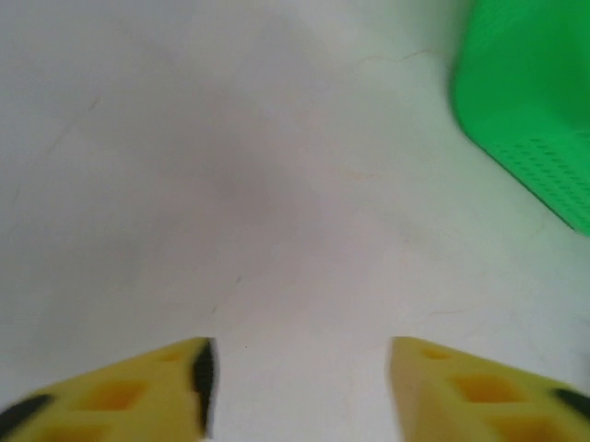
What's the distance between the surface at x=53, y=383 and the surface at x=159, y=403?
[1] 53mm
[2] 85mm
[2] 85mm
Please report the distance between the lens and the surface at x=250, y=102.
[1] 86mm
[2] 327mm
[3] 168mm
[3] 168mm
Assess if the surface at x=213, y=330 is at a larger distance from the camera than the surface at x=53, y=383.
[1] No
[2] Yes
[2] Yes
Please tell me the depth of the surface at x=130, y=401 as seen from the camera.
[1] 34mm
[2] 74mm
[3] 160mm
[2] 74mm
Who's farther from the camera here, the surface at x=159, y=403 or the surface at x=354, y=73?
[1] the surface at x=354, y=73
[2] the surface at x=159, y=403
[1] the surface at x=354, y=73
Give me the range from the camera to the surface at x=74, y=128.
[1] 85mm
[2] 133mm
[2] 133mm
Tell me the distance between the surface at x=74, y=128 and the surface at x=354, y=73.
[1] 88mm
[2] 141mm
[3] 55mm
[2] 141mm
